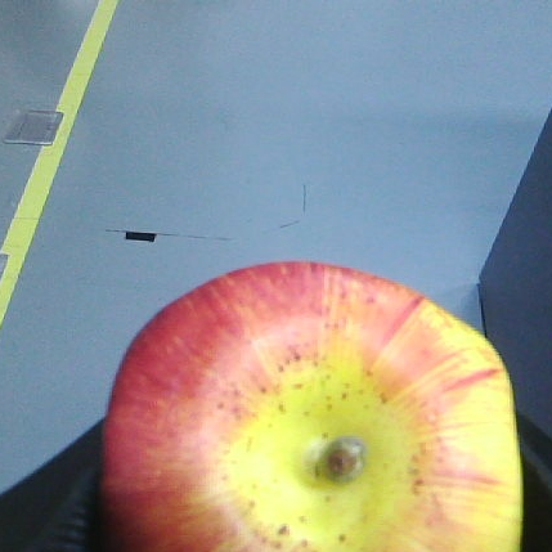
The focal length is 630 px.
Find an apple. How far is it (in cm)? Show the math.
Pixel: (312, 460)
Edge pixels: (104, 439), (516, 439)
Size in the image = 516 - 104 = 412 px
Real size ≈ 6.6 cm
Distance from the camera = focal length * real size / size in the image = 630 * 6.6 / 412 = 10.1 cm
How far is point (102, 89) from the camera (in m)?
1.637
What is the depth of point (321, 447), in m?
0.100
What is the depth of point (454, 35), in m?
1.808
